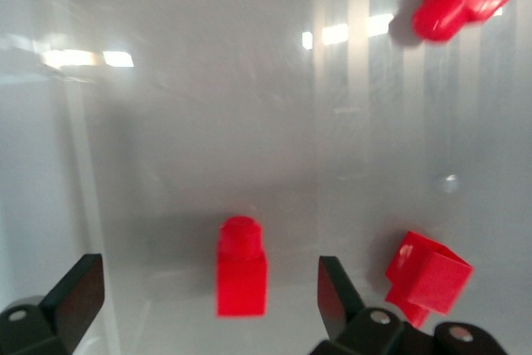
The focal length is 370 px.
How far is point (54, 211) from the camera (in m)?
0.248
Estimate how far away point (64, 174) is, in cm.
24.2
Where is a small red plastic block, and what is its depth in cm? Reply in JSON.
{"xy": [241, 266], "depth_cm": 22.1}
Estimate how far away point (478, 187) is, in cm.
25.2
